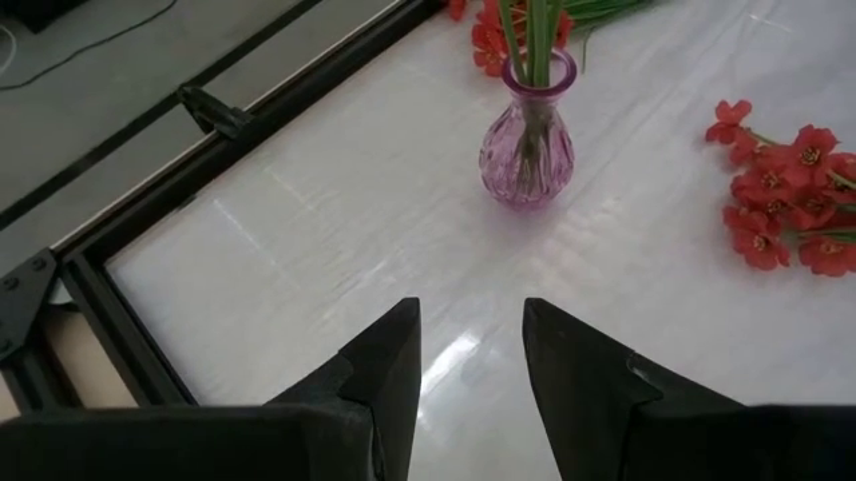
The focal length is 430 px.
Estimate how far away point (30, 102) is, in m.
1.58
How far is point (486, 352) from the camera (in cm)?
26.5
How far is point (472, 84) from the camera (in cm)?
36.3
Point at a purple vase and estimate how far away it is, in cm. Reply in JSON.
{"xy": [527, 151], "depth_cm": 25.8}
